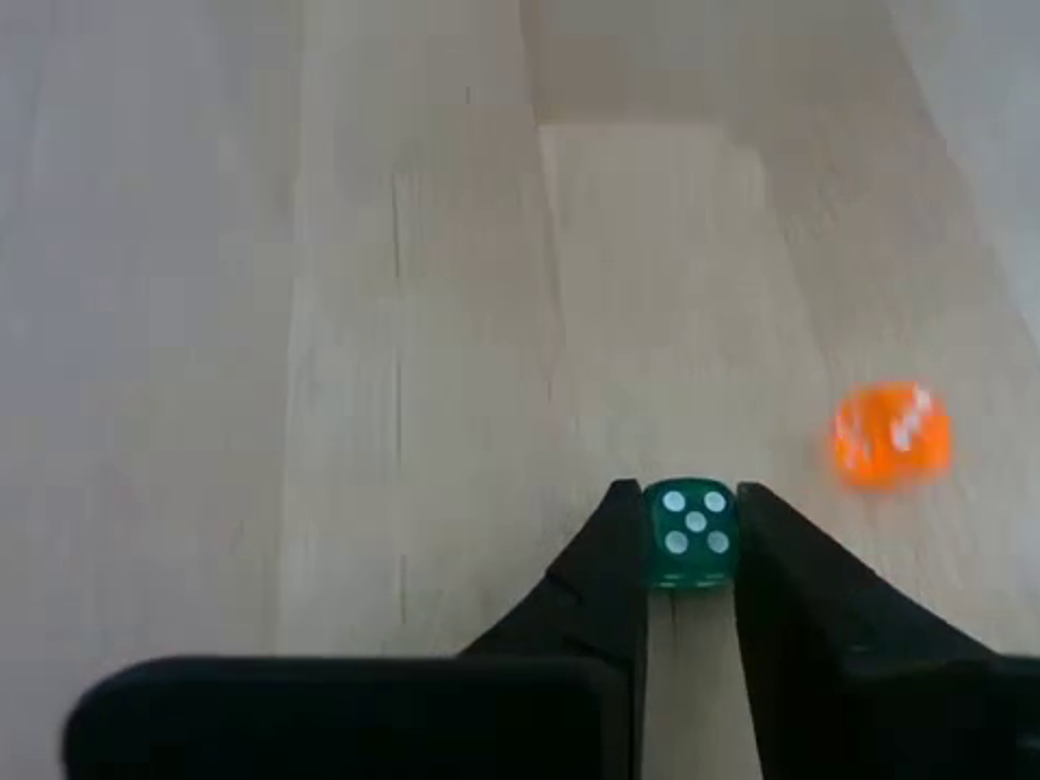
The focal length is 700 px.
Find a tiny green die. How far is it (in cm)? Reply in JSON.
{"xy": [690, 534], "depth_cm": 9.9}
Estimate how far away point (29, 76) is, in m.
0.138
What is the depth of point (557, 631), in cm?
6.3
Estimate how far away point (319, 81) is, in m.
0.147
